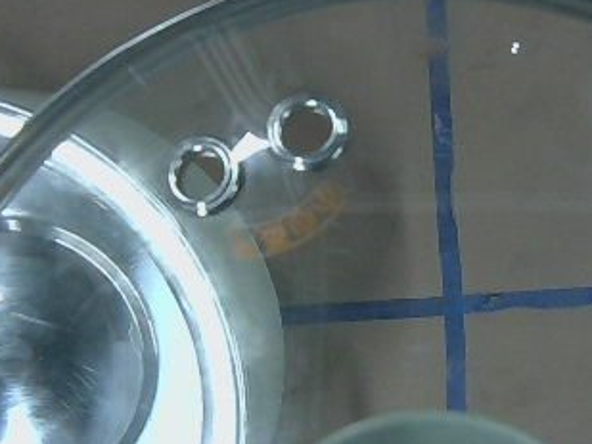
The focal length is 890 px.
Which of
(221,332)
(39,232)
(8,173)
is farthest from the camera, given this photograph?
(39,232)

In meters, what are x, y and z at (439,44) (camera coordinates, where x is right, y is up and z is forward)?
(0.070, 0.086, 0.426)

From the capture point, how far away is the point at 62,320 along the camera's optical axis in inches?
15.60

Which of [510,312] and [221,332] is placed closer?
[221,332]

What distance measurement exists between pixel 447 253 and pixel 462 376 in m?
0.063

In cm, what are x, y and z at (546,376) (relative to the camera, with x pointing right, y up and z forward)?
(12.7, -7.8, 44.0)

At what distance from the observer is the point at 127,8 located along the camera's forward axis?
1.453 feet

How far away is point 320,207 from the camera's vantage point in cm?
43.9

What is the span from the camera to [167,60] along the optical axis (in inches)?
8.25

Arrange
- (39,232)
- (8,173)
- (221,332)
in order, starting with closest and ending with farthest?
(8,173) → (221,332) → (39,232)

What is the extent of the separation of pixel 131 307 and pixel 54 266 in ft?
0.120

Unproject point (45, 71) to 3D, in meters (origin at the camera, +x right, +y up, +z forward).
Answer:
(-0.123, 0.074, 0.448)

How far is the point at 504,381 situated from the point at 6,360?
0.777ft

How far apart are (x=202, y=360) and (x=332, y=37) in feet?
0.561

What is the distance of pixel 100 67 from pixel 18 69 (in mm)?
256

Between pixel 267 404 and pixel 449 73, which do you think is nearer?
pixel 267 404

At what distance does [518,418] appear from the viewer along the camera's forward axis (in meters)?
0.443

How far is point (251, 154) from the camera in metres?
0.375

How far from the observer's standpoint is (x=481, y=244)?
1.437 ft

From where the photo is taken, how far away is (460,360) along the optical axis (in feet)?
1.453

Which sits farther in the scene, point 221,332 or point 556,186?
point 556,186

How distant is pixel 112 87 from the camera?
8.39 inches

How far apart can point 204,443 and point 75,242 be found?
0.360 ft
